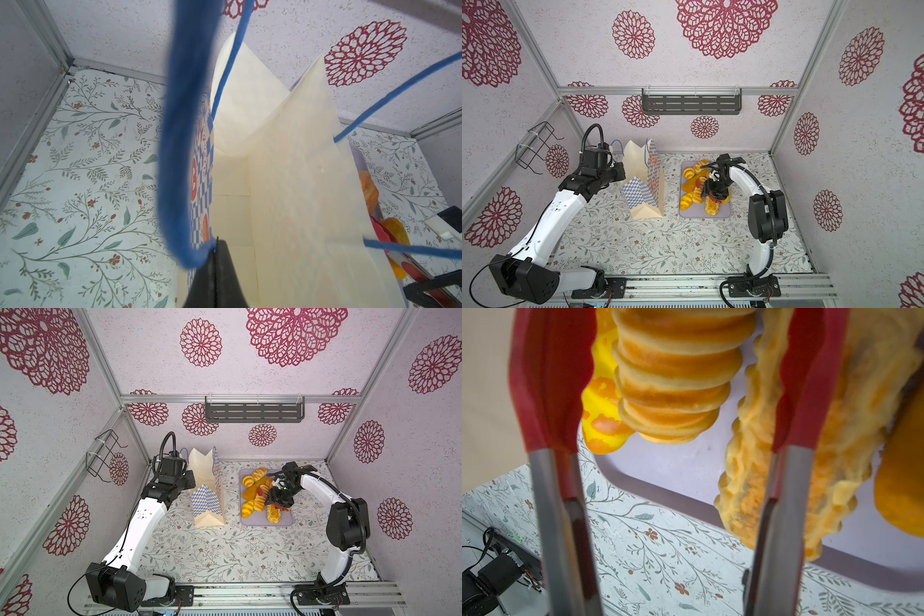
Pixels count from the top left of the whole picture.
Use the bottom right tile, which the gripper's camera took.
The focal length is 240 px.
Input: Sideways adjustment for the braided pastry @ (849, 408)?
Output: Probably 7.3 cm right.
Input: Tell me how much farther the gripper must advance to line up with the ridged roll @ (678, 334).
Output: Around 4.4 cm to go.
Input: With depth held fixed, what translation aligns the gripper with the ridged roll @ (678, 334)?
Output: About 0.5 cm right and 8.3 cm up.
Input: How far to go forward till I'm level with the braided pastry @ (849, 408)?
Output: 3.0 cm or so.
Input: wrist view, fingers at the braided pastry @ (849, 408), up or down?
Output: Go up.
